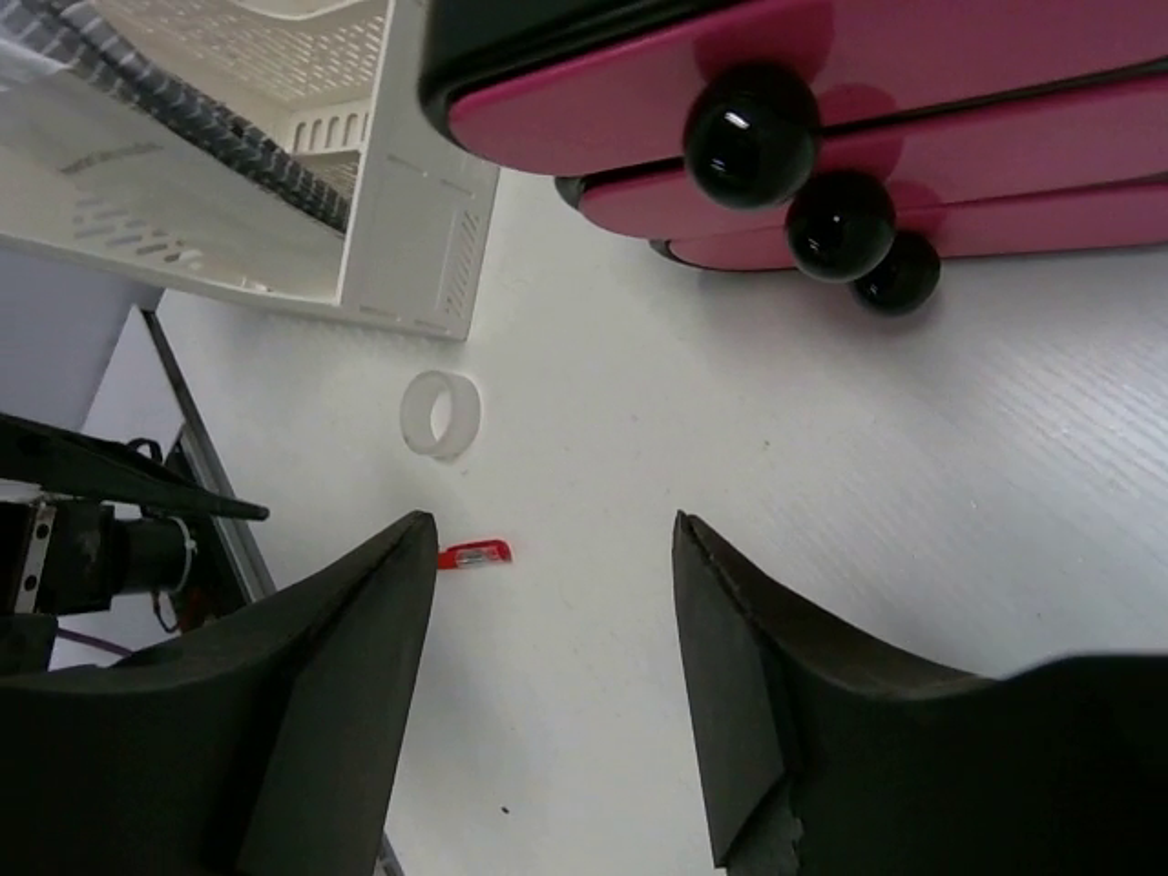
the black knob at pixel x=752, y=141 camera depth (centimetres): 14.9
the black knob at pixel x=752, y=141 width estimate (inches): 1.1
